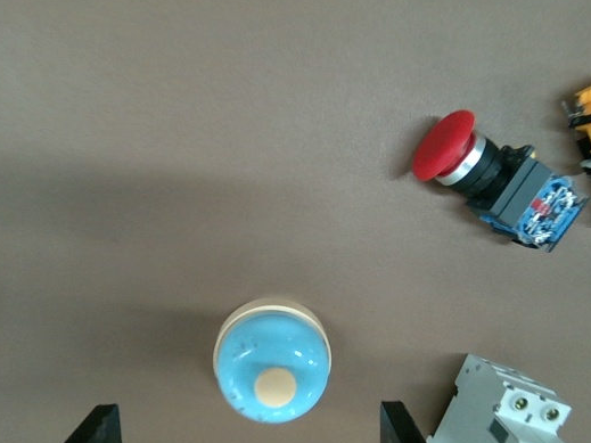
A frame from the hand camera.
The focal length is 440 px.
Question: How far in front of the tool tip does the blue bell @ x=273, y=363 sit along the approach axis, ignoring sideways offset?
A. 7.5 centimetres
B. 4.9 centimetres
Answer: B. 4.9 centimetres

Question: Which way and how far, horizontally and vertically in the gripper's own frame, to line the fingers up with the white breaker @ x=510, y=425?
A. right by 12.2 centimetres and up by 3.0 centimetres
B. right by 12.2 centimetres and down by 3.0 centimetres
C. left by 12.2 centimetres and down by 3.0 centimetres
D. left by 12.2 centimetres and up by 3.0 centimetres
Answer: B. right by 12.2 centimetres and down by 3.0 centimetres

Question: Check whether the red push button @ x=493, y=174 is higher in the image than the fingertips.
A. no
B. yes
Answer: B. yes

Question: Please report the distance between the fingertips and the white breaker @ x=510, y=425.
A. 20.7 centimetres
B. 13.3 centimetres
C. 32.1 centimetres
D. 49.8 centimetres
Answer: B. 13.3 centimetres

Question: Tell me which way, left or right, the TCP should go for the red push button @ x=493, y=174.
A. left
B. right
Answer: B. right

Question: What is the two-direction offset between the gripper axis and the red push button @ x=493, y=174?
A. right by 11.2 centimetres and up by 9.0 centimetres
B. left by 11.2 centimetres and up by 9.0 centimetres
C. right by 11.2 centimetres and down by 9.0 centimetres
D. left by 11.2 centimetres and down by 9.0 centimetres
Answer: A. right by 11.2 centimetres and up by 9.0 centimetres

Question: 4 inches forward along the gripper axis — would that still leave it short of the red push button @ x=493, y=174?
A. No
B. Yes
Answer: A. No

